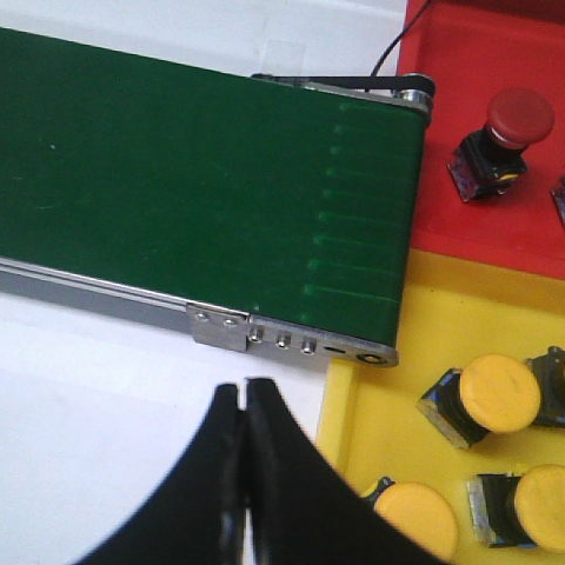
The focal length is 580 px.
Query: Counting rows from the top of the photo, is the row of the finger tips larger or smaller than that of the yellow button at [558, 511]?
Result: The row number is smaller for the finger tips.
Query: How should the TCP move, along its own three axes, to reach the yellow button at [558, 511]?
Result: Go 13.9 cm right, 12.2 cm down and 11.0 cm forward.
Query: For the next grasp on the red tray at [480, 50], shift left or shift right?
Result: Looks like right.
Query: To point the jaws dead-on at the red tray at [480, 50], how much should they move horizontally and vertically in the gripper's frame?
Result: To center the red tray at [480, 50] on the tool axis, the gripper moves 18.1 cm right and 7.1 cm up.
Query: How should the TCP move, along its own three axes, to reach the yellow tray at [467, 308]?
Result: In the gripper frame, the offset from the fingertips to the yellow tray at [467, 308] is 14.2 cm right, 8.4 cm down and 24.5 cm forward.
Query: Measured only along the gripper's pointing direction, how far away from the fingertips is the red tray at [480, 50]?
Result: Around 38.8 cm forward.
